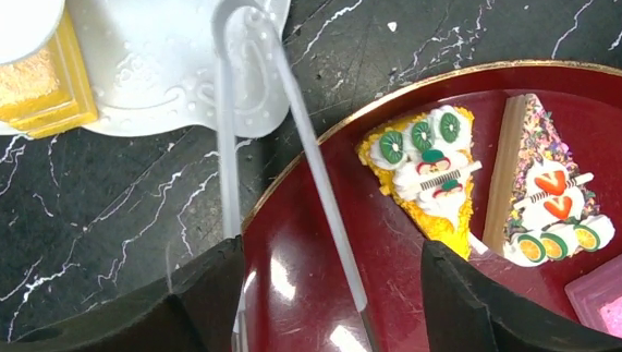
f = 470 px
| sensor-to-surface at (212, 197) distance | 23.5 cm. |
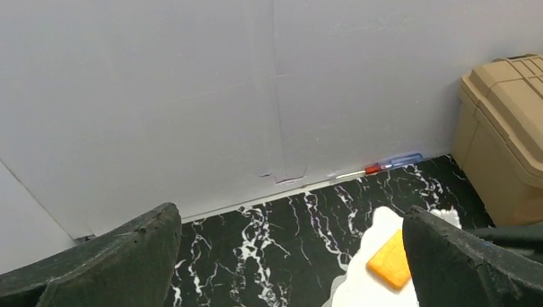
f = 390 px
| sensor-to-surface at (47, 179) distance | 61.7 cm. |
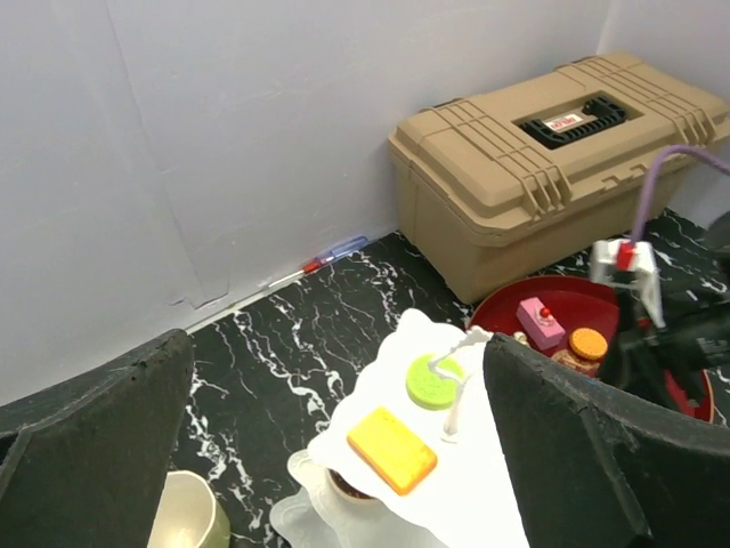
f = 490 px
| sensor-to-surface at (421, 93) distance | 73.1 cm. |
